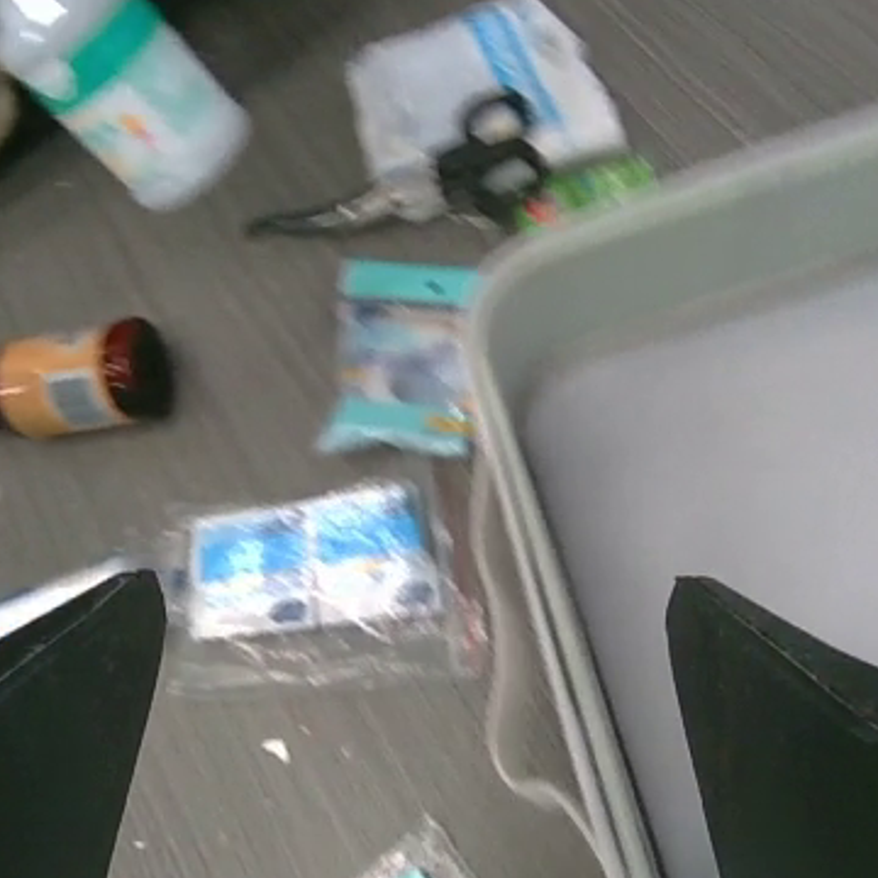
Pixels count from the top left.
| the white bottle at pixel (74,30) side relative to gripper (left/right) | left |
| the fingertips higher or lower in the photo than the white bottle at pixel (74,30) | lower |
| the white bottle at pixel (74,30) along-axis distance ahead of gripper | 7.4 in |
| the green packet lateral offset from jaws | 3.0 in right |
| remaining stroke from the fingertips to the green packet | 10.7 in |
